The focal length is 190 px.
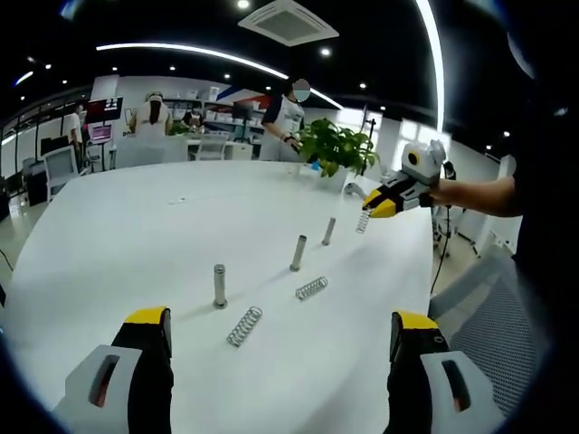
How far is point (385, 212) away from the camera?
29.1cm

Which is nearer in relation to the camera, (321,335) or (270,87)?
(321,335)

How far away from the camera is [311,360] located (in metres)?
0.158

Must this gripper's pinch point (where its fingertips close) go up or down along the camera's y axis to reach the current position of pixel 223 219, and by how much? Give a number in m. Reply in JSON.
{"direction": "up", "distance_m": 0.070}

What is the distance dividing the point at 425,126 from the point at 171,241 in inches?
219.34

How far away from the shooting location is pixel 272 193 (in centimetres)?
63.9

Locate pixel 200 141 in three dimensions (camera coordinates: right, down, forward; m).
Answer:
(-1.280, -1.238, 2.463)

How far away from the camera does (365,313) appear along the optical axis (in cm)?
22.7

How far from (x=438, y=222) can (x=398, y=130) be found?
2.877 metres

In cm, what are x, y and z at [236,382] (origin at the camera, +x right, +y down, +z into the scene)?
(-4.4, 14.0, 12.2)

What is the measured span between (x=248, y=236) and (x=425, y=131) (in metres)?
5.394

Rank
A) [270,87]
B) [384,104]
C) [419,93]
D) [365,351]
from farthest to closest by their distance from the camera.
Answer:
1. [270,87]
2. [384,104]
3. [419,93]
4. [365,351]

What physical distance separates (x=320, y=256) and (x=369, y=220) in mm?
331

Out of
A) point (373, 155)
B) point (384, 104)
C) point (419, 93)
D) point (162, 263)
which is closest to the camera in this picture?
point (162, 263)

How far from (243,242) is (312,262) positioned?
4.99 inches

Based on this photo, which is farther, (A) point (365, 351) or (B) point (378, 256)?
(B) point (378, 256)

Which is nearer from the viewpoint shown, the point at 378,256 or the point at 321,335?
the point at 321,335

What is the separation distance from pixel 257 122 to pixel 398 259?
4.683 meters

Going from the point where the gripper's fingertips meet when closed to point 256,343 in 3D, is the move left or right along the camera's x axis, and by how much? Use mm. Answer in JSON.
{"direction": "left", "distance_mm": 34}

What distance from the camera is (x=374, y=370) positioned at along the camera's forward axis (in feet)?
0.480

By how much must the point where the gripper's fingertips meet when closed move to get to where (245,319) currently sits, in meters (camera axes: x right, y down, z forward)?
(-0.047, 0.044, 0.069)

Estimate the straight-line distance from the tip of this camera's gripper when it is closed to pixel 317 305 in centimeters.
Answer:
13.3

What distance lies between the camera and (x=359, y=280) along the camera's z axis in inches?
11.55

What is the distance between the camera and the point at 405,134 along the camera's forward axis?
3877mm

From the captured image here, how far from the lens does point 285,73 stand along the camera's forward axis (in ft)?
12.497

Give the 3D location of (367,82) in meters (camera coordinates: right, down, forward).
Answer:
(1.896, -3.302, 3.255)

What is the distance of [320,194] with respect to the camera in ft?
2.489
